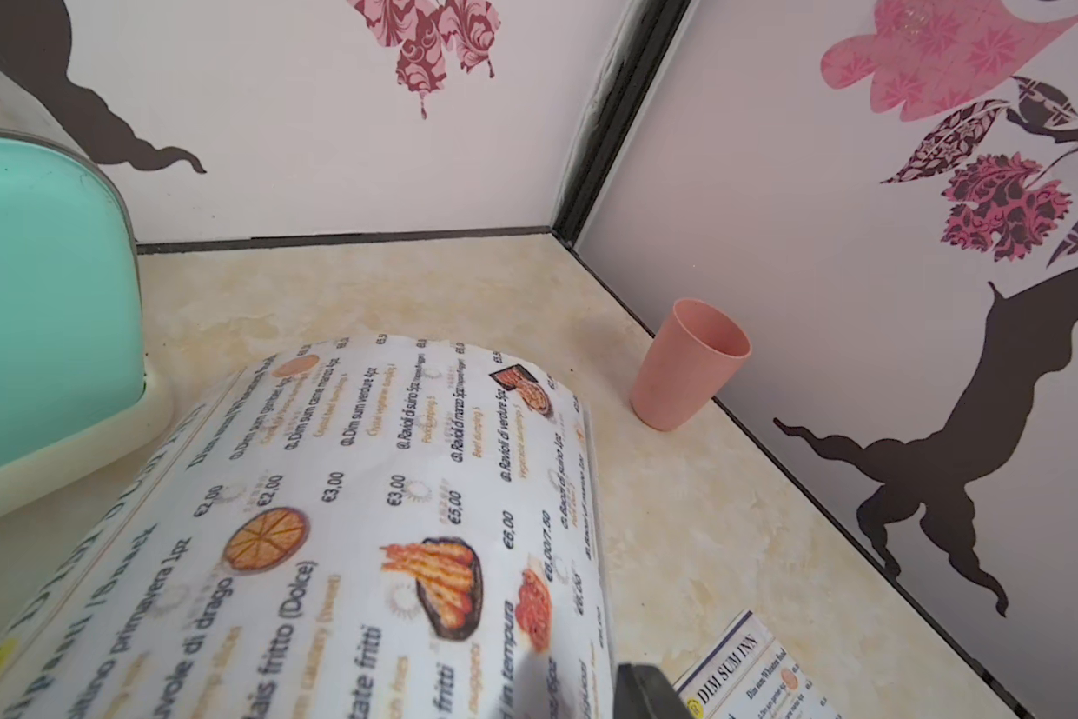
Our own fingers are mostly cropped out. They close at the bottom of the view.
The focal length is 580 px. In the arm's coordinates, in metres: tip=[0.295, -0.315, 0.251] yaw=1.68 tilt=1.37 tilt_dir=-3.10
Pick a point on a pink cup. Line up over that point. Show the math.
Pink cup: pixel (697, 350)
Going straight down, the gripper lands at: (487, 705)
Error right in the picture ≈ 0.236 m
Error up in the picture ≈ 0.357 m
Picture right, in the arm's axes = (cos(yaw), sin(yaw)) = (cos(1.68), sin(1.68)) = (-0.109, 0.994)
Picture up, in the arm's axes = (-sin(yaw), cos(yaw)) = (-0.994, -0.109)
Move = error right * picture right + error up * picture up = 0.236 * (-0.109, 0.994) + 0.357 * (-0.994, -0.109) = (-0.381, 0.196) m
Target = tip + move = (0.295, -0.315) + (-0.381, 0.196) = (-0.086, -0.119) m
Length of the move = sqrt((-0.381)^2 + 0.196^2) = 0.428 m
Lined up to begin with (within 0.02 m)? 0.428 >= 0.02, so no
